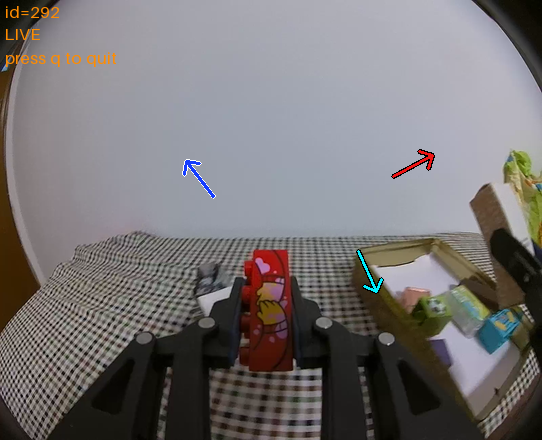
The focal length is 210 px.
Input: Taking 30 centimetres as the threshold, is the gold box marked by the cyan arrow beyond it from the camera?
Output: nope
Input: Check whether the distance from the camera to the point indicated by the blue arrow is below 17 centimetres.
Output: nope
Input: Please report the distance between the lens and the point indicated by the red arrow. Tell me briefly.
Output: Roughly 31.3 centimetres.
